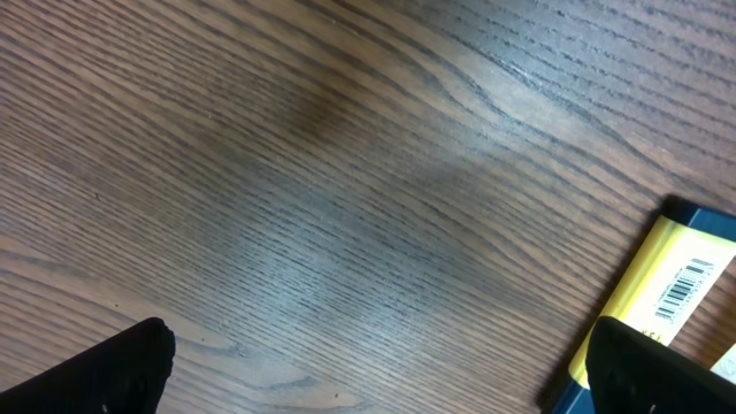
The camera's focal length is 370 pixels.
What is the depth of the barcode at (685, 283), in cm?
13.0
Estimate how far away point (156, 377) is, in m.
0.09
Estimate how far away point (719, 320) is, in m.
0.15
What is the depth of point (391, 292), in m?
0.16
